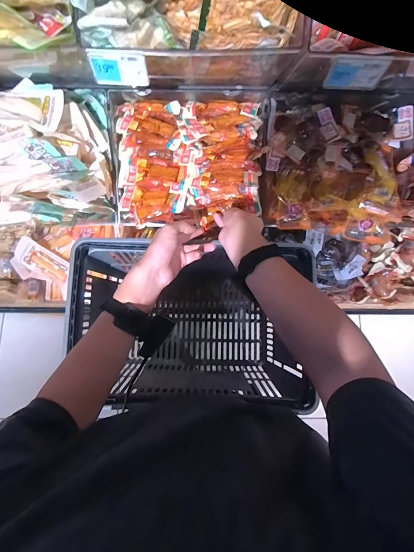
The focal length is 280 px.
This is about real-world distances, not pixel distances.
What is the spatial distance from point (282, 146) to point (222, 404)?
47.9 centimetres

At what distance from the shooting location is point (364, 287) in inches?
32.05

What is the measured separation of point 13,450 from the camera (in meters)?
0.288

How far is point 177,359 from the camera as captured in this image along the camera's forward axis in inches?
30.44

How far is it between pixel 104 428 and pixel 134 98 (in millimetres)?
608

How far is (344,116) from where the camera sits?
555 mm

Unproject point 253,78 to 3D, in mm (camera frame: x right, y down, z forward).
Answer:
(89, -372, 538)

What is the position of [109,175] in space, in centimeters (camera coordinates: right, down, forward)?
(-19.1, -19.5, 55.5)

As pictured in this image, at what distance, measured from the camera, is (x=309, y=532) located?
20.7 cm

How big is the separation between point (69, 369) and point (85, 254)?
0.259m

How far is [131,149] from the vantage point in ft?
1.862

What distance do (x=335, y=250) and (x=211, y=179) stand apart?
1.425ft

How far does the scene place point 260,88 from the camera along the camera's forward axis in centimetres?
54.8

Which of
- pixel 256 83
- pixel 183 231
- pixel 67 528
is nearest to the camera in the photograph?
pixel 67 528

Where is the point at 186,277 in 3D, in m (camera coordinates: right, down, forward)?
(-0.057, 0.004, 0.811)

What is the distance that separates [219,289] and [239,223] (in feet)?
1.243

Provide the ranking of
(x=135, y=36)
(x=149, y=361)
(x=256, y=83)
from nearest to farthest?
(x=135, y=36)
(x=256, y=83)
(x=149, y=361)

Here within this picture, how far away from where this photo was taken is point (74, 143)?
527mm

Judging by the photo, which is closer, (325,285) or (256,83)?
(256,83)

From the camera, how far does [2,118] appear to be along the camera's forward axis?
1.665 ft

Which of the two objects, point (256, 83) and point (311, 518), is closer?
point (311, 518)

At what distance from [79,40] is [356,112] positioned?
51.5 cm

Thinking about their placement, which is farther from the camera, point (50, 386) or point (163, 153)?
point (163, 153)
